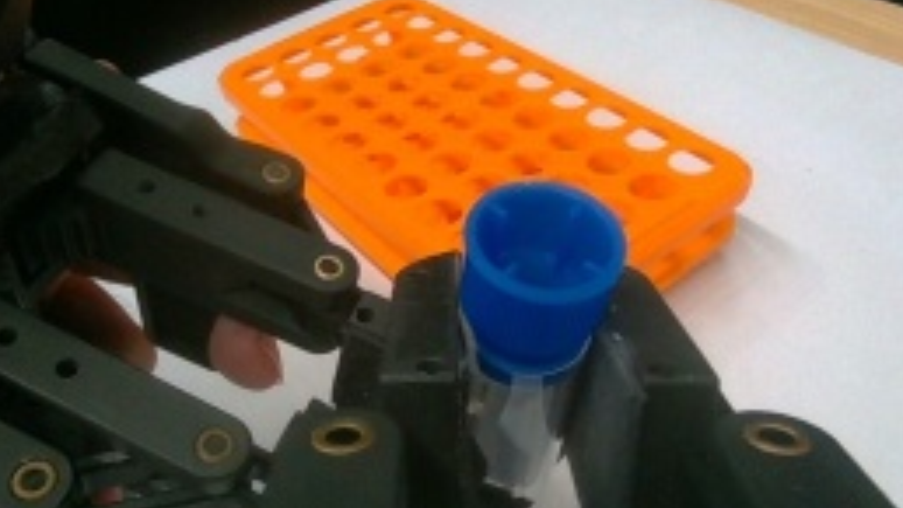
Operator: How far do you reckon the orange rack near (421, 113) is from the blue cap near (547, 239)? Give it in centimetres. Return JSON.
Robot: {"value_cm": 26.3}
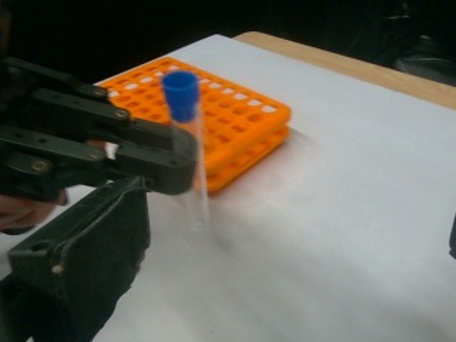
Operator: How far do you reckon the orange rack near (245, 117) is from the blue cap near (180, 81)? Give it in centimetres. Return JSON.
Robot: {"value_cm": 18.8}
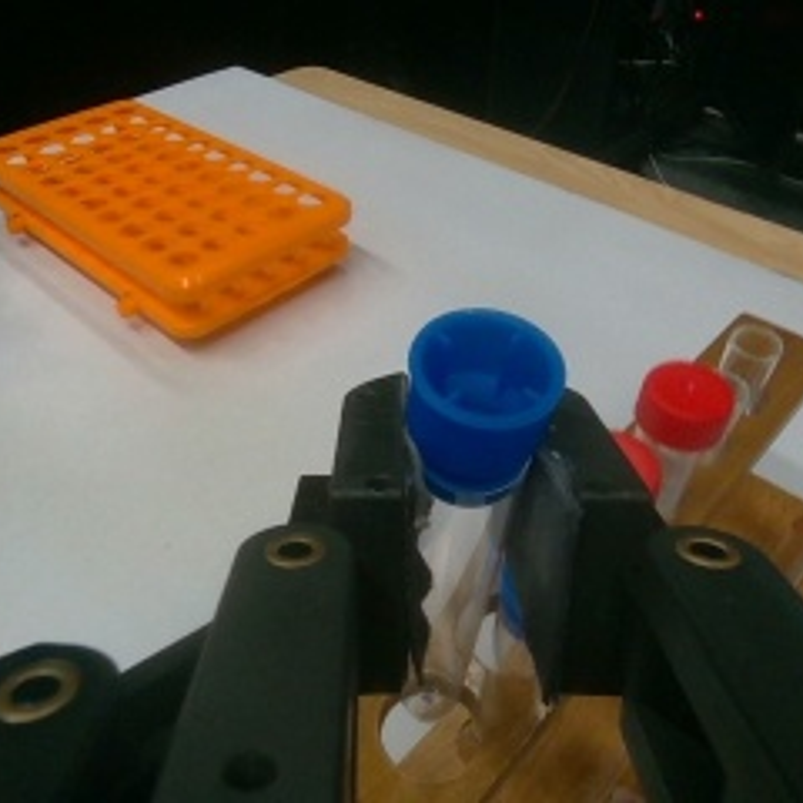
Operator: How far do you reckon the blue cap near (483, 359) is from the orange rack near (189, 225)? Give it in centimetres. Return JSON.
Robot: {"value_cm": 34.7}
